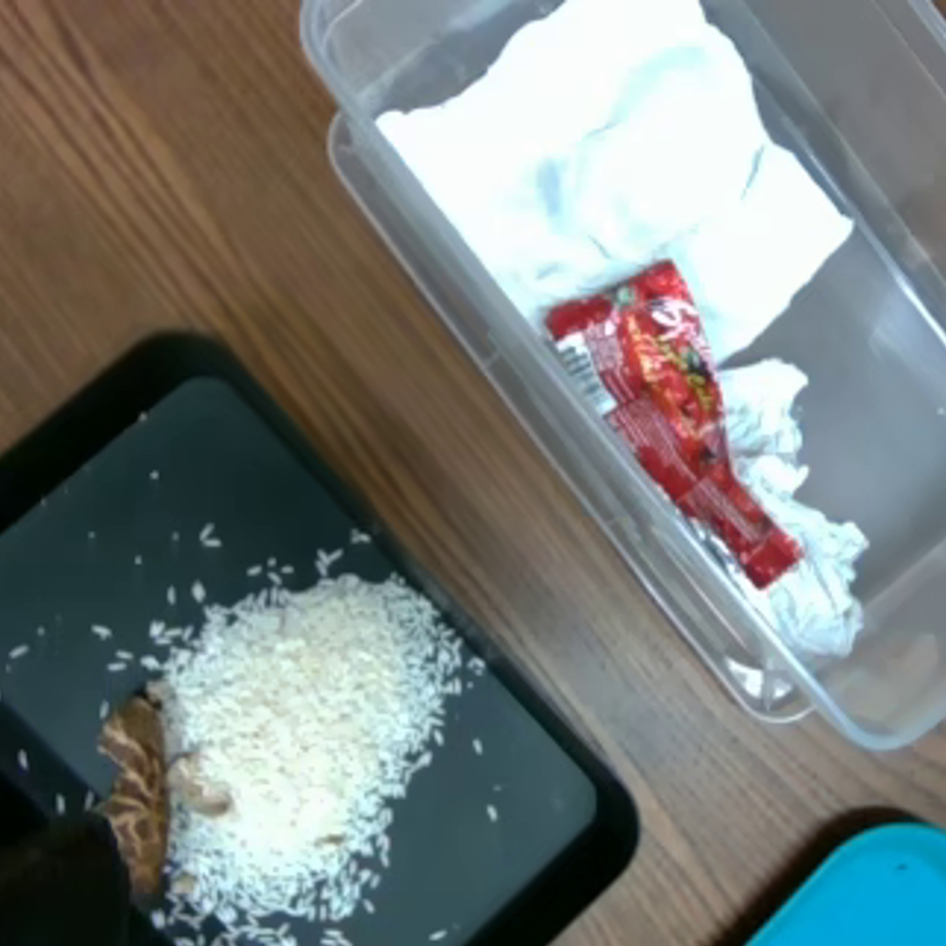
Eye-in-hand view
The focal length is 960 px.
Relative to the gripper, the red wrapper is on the right.
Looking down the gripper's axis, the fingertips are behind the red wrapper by 30.5 centimeters.
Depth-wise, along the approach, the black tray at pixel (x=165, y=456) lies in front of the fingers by 28.5 centimeters.
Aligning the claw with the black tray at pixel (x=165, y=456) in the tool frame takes 16.9 centimeters to the left and 6.8 centimeters down.
